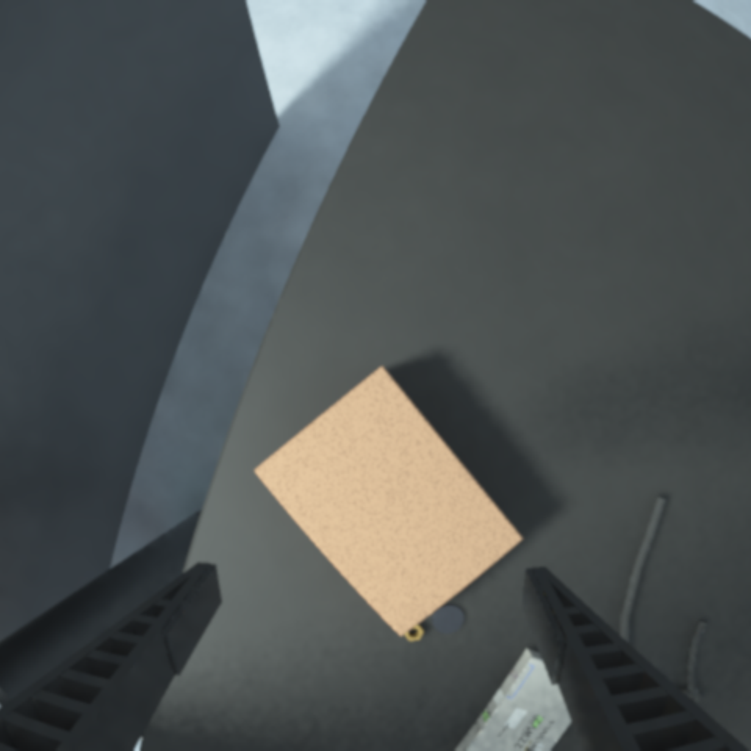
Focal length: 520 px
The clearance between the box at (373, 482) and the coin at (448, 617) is 14 mm.
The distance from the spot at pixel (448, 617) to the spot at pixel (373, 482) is 101 mm.
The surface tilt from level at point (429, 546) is 0°.
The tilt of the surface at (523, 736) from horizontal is 0°.
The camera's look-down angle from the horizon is 87°.
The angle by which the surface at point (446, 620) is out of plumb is 90°.
